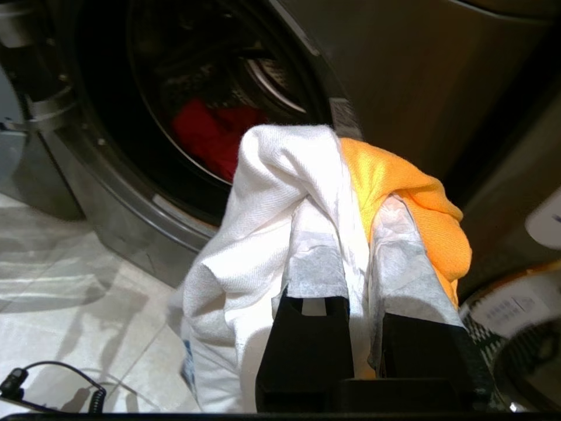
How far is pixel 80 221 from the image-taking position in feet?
3.621

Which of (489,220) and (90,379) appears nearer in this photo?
(489,220)

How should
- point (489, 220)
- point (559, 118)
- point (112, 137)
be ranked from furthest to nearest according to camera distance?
1. point (112, 137)
2. point (489, 220)
3. point (559, 118)

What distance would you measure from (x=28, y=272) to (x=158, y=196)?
19.41 inches

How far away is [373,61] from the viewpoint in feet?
1.058

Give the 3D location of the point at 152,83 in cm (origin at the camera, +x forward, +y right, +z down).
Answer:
(76.7, -24.8, -24.8)

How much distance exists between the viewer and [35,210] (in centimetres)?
110.9

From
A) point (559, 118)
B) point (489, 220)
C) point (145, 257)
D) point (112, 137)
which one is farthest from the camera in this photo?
point (145, 257)

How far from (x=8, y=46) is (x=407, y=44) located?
0.542m

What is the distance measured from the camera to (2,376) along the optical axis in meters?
0.867

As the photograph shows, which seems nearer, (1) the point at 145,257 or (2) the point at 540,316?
(2) the point at 540,316

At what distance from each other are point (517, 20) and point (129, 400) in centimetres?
96.7

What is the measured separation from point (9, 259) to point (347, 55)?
3.443 ft

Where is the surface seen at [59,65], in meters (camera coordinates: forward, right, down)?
(0.618, -0.339, -0.225)

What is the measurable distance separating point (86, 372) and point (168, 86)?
0.662 meters

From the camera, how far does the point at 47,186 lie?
0.977 meters

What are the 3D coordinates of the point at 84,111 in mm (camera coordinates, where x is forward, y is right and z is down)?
(664, -325, -165)

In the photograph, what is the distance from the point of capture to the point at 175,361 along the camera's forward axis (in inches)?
36.02

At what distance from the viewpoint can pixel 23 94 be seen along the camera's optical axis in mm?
594

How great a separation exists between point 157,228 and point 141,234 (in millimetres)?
93

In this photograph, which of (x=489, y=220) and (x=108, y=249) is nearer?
(x=489, y=220)

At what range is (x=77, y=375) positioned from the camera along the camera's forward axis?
2.894 feet

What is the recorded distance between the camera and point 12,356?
2.929 ft
